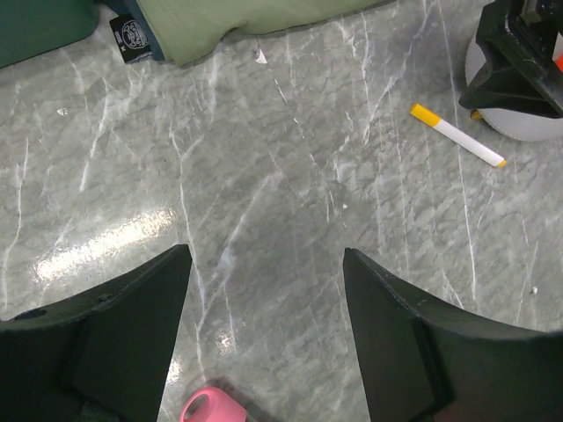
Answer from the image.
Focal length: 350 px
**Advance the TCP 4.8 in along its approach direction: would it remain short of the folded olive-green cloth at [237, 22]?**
Yes

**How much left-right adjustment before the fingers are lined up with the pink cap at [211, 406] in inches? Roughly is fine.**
Left: 2 in

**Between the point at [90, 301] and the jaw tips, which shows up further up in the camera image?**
The jaw tips

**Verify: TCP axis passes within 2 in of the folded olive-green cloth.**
Yes

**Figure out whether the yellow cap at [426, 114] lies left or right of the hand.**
Right

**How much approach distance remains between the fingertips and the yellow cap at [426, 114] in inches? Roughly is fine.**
9 in

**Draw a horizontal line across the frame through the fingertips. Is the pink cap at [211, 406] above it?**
No

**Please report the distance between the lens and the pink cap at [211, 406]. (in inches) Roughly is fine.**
10 in

